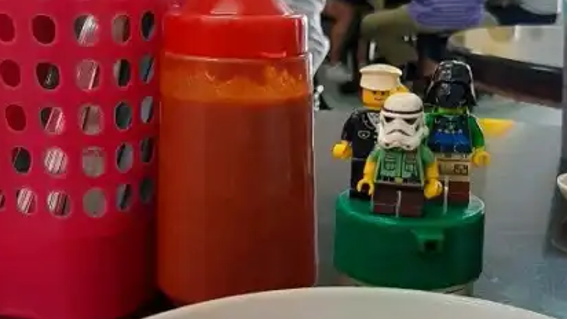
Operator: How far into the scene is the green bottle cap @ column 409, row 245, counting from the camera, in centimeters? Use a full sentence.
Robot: The green bottle cap @ column 409, row 245 is at a depth of 44.0 cm.
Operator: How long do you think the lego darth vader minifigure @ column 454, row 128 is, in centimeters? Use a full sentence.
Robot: Measured along its longest side, the lego darth vader minifigure @ column 454, row 128 is about 4.5 cm.
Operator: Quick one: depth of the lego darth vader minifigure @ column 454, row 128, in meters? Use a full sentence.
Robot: Along the camera's viewing axis, the lego darth vader minifigure @ column 454, row 128 is 0.454 m out.
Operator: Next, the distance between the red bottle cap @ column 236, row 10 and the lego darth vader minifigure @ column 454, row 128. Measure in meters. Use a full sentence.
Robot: The estimated distance from the lego darth vader minifigure @ column 454, row 128 to the red bottle cap @ column 236, row 10 is 0.081 m.
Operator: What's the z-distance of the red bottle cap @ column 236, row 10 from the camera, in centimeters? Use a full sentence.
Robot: The red bottle cap @ column 236, row 10 lies at roughly 41.8 cm from the camera.
